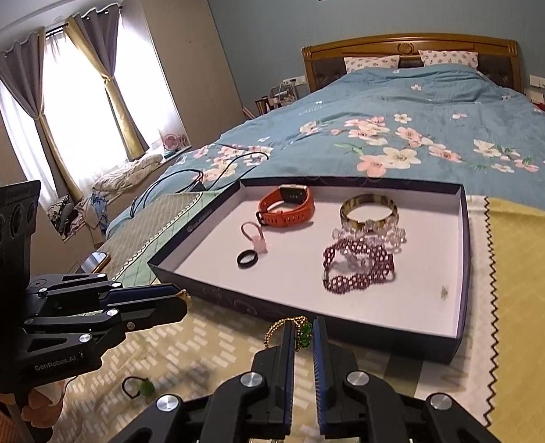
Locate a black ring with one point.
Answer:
(247, 259)

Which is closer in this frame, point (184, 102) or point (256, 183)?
point (256, 183)

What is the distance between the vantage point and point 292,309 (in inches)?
6.64

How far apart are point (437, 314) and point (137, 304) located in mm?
203

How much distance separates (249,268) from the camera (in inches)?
10.35

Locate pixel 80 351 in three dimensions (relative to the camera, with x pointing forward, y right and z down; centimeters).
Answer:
(10.2, -10.3, 6.1)

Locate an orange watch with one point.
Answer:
[287,208]

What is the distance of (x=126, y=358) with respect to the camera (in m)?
0.209

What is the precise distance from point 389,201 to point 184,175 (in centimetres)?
82.3

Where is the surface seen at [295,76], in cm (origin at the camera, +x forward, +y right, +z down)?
(236.8, 18.5, -143.0)

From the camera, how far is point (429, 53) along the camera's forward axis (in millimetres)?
1419

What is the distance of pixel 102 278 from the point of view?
0.179m

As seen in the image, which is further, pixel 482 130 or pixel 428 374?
pixel 482 130

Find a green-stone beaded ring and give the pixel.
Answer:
(140, 386)

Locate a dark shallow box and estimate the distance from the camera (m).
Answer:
[466,265], 0.153 m

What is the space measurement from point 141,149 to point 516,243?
2.752 m

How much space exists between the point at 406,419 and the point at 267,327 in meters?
0.152

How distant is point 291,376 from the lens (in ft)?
0.258

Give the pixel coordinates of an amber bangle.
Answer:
[369, 208]

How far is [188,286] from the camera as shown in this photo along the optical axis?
0.245 metres

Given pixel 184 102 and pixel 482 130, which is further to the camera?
pixel 184 102

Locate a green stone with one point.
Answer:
(303, 333)

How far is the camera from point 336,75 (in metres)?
2.016
